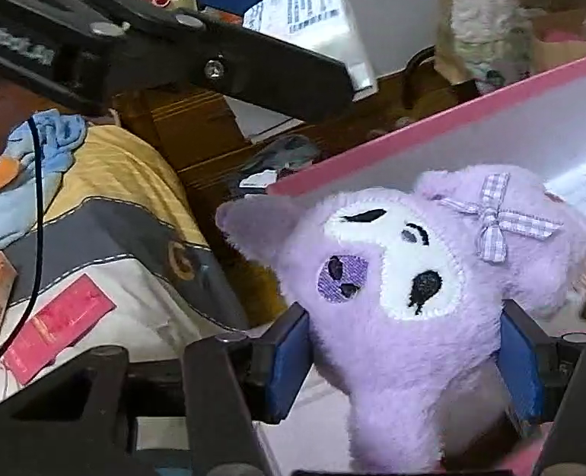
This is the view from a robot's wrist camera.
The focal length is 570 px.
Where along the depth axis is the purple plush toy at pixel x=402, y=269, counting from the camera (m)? 0.145 meters
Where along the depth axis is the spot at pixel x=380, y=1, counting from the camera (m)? 1.411 meters
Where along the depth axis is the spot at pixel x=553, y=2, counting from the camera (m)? 1.239 meters
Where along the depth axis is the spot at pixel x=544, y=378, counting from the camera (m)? 0.100 meters
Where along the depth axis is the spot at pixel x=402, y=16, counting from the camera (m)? 1.456 meters
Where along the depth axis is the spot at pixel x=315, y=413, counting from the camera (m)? 0.328 meters
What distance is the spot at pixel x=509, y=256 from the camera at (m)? 0.151 meters
